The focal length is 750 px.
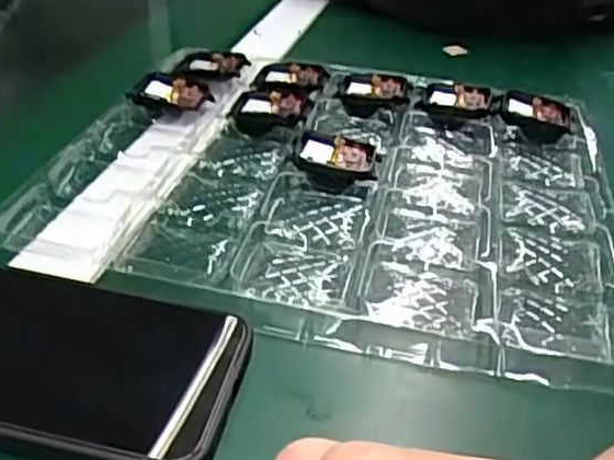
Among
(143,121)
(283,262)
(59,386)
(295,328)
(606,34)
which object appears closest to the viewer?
(59,386)

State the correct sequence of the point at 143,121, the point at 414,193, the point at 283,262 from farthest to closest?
the point at 143,121
the point at 414,193
the point at 283,262

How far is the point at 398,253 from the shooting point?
0.346 m

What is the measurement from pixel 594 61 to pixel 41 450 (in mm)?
534

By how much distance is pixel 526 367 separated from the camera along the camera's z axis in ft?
0.935

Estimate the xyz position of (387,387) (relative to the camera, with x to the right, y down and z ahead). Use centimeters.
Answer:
(3.0, 5.9, 28.1)

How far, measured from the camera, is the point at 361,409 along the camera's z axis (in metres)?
0.272

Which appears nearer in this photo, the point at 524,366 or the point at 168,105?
the point at 524,366

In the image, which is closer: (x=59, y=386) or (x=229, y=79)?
(x=59, y=386)

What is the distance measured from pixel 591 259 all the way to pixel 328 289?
13.0cm

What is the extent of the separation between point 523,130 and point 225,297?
24.6 centimetres

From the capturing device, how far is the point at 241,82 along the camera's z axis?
491mm

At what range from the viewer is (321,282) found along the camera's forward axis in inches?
12.83

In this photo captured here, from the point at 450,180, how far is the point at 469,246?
63mm

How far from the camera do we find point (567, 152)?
0.444m

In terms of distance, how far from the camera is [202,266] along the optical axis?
0.325 m

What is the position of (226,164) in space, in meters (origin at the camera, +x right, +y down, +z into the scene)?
(-0.045, -0.036, 0.412)

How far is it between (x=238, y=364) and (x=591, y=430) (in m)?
0.131

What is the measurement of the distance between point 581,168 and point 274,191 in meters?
0.177

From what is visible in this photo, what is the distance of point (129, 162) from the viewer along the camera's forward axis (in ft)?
1.328

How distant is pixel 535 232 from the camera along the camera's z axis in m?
0.372

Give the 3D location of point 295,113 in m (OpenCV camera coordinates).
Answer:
(-0.007, -0.070, 0.446)

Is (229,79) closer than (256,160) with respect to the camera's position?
No
